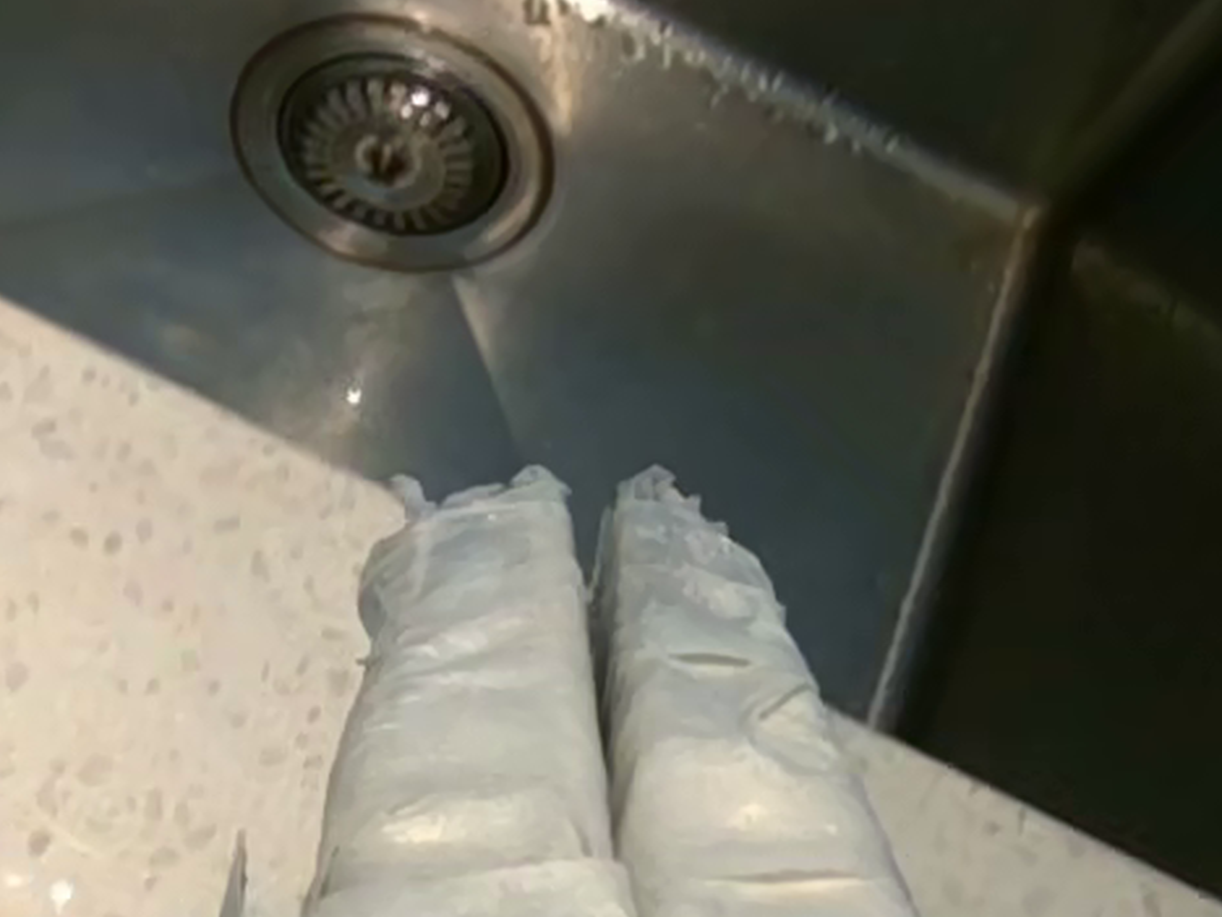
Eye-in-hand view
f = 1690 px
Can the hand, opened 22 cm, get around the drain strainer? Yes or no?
yes

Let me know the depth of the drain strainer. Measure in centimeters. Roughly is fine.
Roughly 62 cm from the viewpoint.

